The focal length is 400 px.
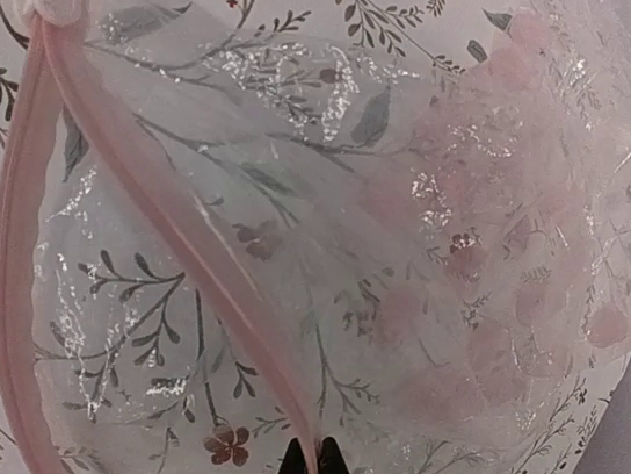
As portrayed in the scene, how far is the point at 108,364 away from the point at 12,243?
0.051 m

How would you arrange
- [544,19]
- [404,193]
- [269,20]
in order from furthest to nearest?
[544,19]
[404,193]
[269,20]

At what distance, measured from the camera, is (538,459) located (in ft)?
0.667

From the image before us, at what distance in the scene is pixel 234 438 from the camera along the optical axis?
0.129 meters

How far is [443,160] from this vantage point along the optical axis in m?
0.163

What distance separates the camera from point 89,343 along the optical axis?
11.0cm

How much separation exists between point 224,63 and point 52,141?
6.4 cm

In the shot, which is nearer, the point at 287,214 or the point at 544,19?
the point at 287,214

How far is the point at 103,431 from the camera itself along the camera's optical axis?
11.1 centimetres

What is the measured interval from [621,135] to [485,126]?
0.559ft

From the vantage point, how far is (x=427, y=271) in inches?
6.30

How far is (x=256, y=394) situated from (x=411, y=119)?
124mm

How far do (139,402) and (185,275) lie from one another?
1.84 inches

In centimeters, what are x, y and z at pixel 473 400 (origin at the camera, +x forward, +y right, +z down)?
(17.3, 7.8, 8.0)

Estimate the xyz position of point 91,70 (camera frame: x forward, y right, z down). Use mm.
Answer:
(109, -74, -56)

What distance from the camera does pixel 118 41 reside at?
11.2cm

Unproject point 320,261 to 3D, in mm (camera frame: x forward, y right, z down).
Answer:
(141, 2, 9)

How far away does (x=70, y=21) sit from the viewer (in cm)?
10.5

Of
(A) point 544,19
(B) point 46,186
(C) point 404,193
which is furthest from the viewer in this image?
(A) point 544,19

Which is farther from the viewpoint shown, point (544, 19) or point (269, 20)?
point (544, 19)

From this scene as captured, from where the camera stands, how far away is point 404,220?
0.155 meters

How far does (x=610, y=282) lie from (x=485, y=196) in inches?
6.07

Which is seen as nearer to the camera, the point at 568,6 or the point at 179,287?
the point at 179,287
